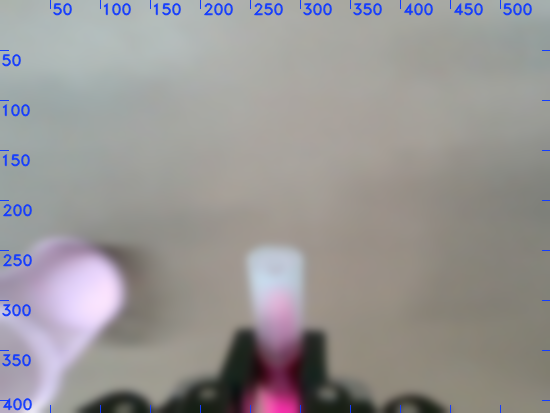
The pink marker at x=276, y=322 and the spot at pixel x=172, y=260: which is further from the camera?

spot at pixel x=172, y=260

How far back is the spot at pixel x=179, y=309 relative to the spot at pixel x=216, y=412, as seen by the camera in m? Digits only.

0.28

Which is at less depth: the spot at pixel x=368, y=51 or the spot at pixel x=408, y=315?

spot at pixel x=368, y=51

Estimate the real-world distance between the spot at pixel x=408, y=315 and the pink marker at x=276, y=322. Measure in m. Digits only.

0.24

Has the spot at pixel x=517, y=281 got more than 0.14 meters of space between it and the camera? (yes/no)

Yes

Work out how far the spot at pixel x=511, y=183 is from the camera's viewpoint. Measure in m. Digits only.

0.31

